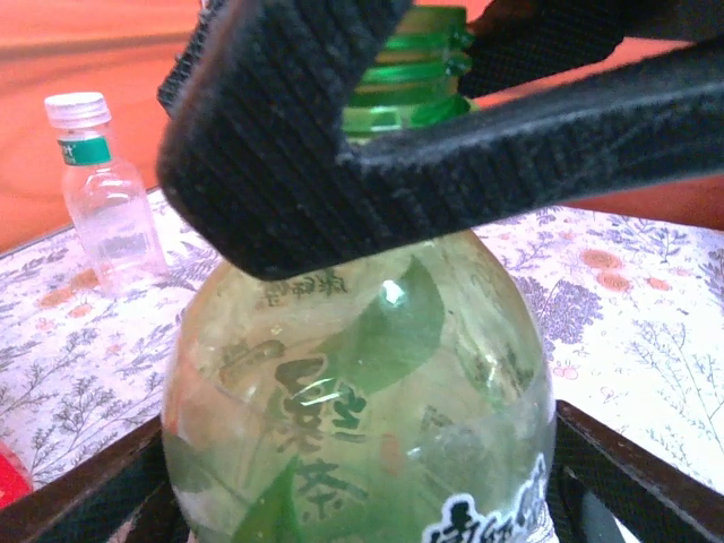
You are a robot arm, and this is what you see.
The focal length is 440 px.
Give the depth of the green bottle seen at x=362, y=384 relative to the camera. Roughly 6.1cm
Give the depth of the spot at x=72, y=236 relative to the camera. Roughly 48.7cm
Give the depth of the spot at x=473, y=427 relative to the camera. Roughly 6.2cm
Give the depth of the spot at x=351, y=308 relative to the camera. Roughly 6.3cm
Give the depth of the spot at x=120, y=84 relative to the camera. Roughly 57.7cm
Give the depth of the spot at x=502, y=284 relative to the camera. Roughly 7.6cm
